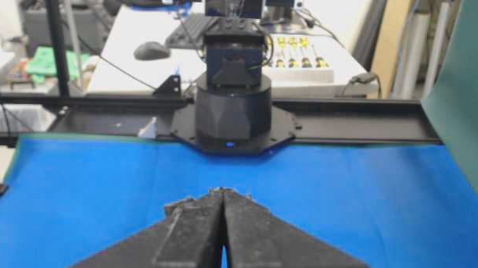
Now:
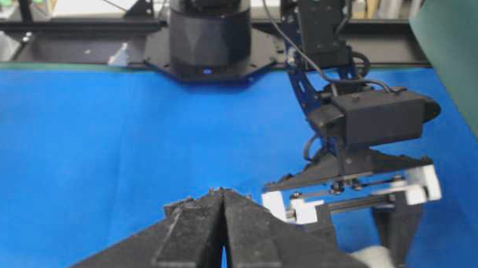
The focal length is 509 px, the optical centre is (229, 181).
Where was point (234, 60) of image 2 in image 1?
[255, 134]
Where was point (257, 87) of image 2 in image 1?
[277, 159]
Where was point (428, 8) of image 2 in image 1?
[438, 89]
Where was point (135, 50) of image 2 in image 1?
[163, 124]
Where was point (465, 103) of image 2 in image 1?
[476, 178]
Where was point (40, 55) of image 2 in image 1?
[74, 126]
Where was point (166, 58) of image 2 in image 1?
[191, 132]
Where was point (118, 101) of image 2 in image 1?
[146, 169]
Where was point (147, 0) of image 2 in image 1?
[175, 79]
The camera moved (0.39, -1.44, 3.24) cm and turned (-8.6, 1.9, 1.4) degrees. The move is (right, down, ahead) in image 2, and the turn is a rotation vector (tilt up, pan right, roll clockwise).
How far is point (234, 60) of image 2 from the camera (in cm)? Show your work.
In image 1: (255, 134)
Lens distortion: small
With the camera's turn undone = (255, 134) rotated by (8.6, -1.9, -1.4) degrees = (236, 55)
Shift in y = 55 - 60 = -5 px, too small to triangulate
Estimated depth ~ 76.2 cm
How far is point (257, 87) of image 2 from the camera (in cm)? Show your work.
In image 1: (277, 159)
Lens distortion: small
With the camera's turn undone = (277, 159) rotated by (8.6, -1.9, -1.4) degrees = (259, 81)
Shift in y = 81 - 87 = -6 px, too small to triangulate
Estimated depth ~ 74.2 cm
